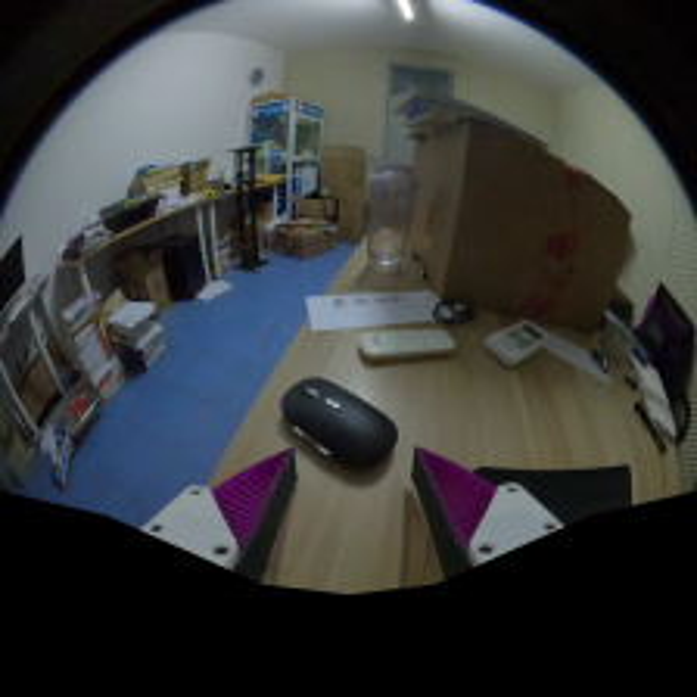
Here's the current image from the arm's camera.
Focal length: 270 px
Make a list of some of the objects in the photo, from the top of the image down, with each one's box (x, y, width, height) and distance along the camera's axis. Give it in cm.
1. large cardboard box: [411, 115, 221, 215], 32.9 cm
2. large cardboard box: [320, 146, 47, 53], 262.4 cm
3. black metal rack: [233, 146, 35, 125], 236.6 cm
4. clear plastic bottle: [367, 162, 50, 112], 40.6 cm
5. large cardboard box: [336, 187, 31, 59], 280.2 cm
6. large cardboard box: [296, 196, 43, 25], 281.9 cm
7. large cardboard box: [274, 218, 62, 40], 239.7 cm
8. large cardboard box: [112, 249, 59, 65], 139.9 cm
9. white paper sheet: [199, 280, 34, 22], 201.6 cm
10. white paper sheet: [305, 289, 134, 41], 39.9 cm
11. book stack: [106, 302, 59, 75], 105.4 cm
12. white calculator: [485, 320, 60, 47], 32.4 cm
13. white paper sheet: [535, 324, 75, 62], 35.8 cm
14. white remote control: [358, 330, 96, 31], 31.4 cm
15. black computer mouse: [280, 377, 118, 90], 20.4 cm

